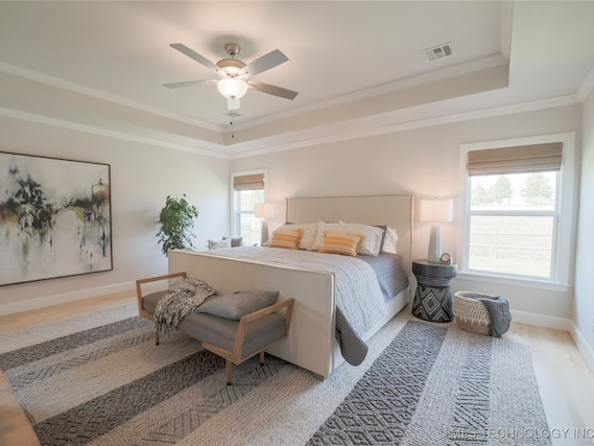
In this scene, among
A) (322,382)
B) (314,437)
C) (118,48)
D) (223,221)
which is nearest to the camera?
(314,437)

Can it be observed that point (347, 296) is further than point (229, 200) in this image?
No

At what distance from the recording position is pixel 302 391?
2.02 m

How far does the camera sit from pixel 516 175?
3.29 metres

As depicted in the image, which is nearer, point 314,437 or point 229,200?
point 314,437

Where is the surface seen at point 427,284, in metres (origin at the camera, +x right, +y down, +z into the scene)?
(1.50, 0.71, 3.32)

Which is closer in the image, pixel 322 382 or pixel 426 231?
pixel 322 382

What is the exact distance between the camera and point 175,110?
4.20 m

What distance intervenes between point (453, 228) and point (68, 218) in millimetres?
5040

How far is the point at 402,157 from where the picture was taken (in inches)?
155

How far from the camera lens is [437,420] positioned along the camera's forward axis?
177cm

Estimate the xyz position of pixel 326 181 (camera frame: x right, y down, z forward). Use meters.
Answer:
(0.47, -0.67, 4.64)

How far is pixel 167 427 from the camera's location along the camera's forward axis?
5.50ft

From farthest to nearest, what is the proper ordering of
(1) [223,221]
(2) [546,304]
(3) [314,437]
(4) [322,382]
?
(1) [223,221], (2) [546,304], (4) [322,382], (3) [314,437]

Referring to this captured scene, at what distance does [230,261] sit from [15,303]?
299cm

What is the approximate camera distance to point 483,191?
3.47m

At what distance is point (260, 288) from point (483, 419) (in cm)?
172

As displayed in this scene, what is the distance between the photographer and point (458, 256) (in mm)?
3576

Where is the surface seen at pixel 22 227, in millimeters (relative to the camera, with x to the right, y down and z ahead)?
(-3359, 50, 3488)

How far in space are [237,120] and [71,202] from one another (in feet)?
8.70

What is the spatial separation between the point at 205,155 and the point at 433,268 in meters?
4.39

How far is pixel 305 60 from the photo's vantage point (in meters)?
2.85

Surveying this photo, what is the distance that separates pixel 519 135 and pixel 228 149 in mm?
4482
